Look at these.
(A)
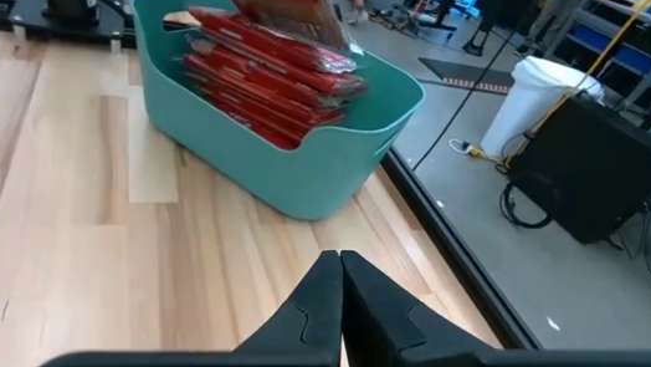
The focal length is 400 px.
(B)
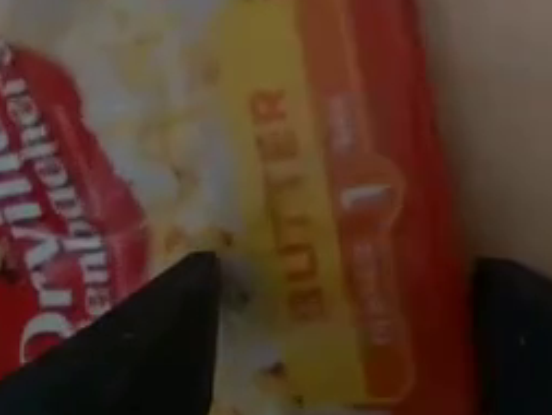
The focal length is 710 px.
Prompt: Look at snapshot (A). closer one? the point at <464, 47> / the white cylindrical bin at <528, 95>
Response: white cylindrical bin at <528, 95>

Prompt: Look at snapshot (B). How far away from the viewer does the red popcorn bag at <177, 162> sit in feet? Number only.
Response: 0.4

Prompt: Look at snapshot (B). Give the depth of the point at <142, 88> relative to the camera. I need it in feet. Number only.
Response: 0.4

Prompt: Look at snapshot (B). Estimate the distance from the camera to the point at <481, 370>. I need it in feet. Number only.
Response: 0.3

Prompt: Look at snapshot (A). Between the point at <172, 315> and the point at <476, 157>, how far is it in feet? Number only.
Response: 8.2

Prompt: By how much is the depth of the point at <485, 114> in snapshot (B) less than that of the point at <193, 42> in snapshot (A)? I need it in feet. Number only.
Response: 1.1

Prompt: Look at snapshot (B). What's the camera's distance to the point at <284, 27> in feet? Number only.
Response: 0.3

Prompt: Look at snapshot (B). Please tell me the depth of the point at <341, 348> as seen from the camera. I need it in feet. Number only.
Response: 0.4

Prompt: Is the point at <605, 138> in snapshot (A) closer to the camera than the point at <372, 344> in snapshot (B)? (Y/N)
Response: N

